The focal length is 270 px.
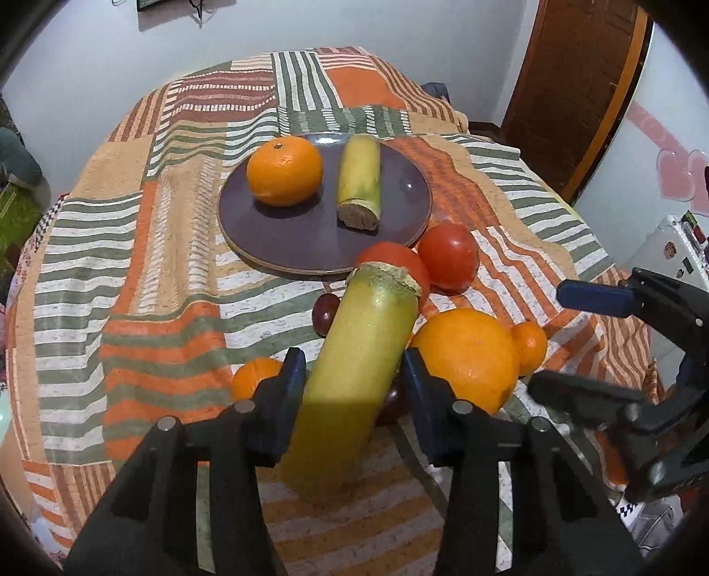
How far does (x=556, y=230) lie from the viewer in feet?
0.813

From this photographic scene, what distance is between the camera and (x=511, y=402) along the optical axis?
134mm

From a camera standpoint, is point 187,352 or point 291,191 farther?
point 291,191

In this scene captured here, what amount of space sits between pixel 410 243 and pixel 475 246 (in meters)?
0.050

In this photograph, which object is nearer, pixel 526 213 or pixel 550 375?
pixel 550 375

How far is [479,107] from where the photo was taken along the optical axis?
159.4 cm

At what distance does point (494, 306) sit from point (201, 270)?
0.213 m

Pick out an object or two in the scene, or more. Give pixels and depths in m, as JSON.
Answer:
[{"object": "bench", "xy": [146, 284], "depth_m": 0.182}, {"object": "purple round plate", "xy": [275, 248], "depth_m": 0.197}, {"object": "dark cherry-like fruit", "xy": [326, 310], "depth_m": 0.161}, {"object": "orange mandarin", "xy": [284, 171], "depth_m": 0.195}]

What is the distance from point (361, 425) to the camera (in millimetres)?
100

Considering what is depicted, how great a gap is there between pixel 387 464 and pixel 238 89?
0.521 m

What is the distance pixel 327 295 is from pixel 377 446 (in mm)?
94

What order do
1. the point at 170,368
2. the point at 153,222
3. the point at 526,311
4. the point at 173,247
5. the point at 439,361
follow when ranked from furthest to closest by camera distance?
the point at 153,222, the point at 173,247, the point at 526,311, the point at 170,368, the point at 439,361

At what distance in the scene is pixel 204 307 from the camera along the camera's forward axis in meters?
0.162

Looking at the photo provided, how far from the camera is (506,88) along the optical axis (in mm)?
1449

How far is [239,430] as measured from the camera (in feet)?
0.207

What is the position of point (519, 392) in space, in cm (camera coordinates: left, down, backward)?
(-10.1, 6.6, -13.7)

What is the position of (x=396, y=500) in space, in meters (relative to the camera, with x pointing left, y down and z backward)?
(-0.020, 0.105, -0.101)

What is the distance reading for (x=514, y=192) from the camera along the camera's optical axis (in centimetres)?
26.8
